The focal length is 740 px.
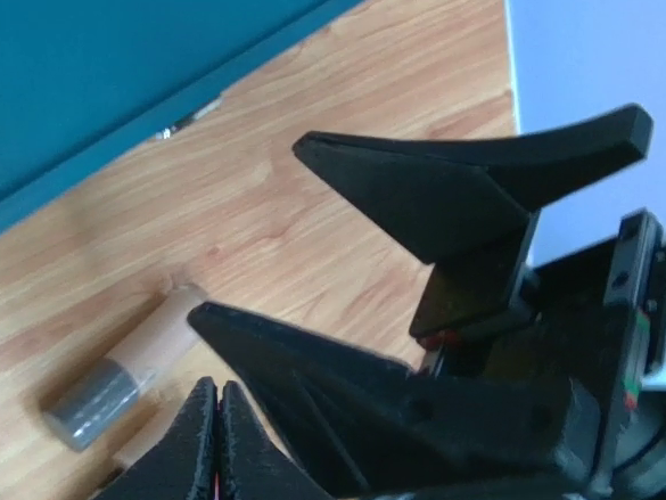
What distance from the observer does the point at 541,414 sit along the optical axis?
195 mm

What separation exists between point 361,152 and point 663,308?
0.379 feet

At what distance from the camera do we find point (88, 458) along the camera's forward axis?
40.3 centimetres

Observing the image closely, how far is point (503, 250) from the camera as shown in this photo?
0.28m

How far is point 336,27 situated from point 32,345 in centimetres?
31.2

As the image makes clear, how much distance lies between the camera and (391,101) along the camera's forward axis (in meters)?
0.60

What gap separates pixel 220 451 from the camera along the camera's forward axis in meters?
0.11

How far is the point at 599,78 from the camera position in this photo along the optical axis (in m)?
0.76

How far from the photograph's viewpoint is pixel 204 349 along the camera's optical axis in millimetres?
466

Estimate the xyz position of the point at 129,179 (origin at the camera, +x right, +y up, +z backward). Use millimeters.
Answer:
(-116, 40, -412)

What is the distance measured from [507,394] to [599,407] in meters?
0.02

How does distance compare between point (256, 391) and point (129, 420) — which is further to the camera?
point (129, 420)

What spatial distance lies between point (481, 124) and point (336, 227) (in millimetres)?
221

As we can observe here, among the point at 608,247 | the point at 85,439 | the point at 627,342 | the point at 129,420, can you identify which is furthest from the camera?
the point at 129,420

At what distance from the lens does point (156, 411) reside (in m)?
0.44

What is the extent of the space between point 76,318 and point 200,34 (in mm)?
207

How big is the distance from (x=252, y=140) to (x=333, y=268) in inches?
4.95

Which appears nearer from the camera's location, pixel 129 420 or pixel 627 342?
pixel 627 342

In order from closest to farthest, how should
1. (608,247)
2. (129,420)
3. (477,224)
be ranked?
(608,247)
(477,224)
(129,420)

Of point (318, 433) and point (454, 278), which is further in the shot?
point (454, 278)

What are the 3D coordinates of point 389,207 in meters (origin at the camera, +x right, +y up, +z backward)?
(0.021, 0.016, -0.299)

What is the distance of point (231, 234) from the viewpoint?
1.564 ft

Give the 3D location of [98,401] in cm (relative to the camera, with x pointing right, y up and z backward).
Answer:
(-12.4, -8.0, -37.2)
